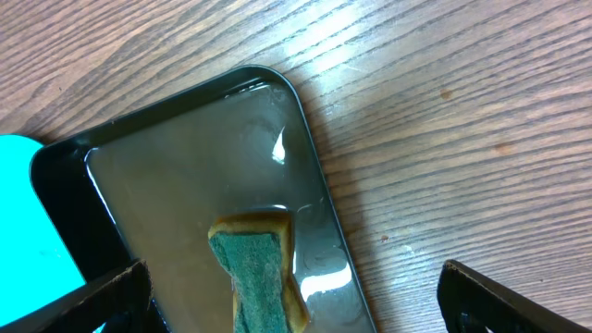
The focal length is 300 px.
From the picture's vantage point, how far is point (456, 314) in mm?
85

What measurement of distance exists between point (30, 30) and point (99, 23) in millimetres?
56

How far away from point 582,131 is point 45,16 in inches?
13.67

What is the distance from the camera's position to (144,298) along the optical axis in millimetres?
93

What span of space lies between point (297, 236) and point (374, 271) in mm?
61

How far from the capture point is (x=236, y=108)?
0.198 meters

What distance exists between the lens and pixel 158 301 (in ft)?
0.829

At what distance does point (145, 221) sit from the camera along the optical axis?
233 mm

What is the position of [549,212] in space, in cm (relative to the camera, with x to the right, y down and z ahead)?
(16.0, 2.9, 18.5)

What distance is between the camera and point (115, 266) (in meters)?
0.230

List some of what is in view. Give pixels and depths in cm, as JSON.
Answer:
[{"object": "black tray", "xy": [185, 176], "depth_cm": 21.8}]

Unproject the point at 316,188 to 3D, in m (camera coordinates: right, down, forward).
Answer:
(0.016, 0.016, 0.205)

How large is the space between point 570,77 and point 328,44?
13.4 centimetres

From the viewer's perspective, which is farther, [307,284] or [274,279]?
[307,284]

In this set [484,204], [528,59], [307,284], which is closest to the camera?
[528,59]

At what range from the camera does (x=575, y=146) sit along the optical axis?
17.3cm

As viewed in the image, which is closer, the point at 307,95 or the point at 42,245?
the point at 307,95

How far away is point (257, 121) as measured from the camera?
198 mm
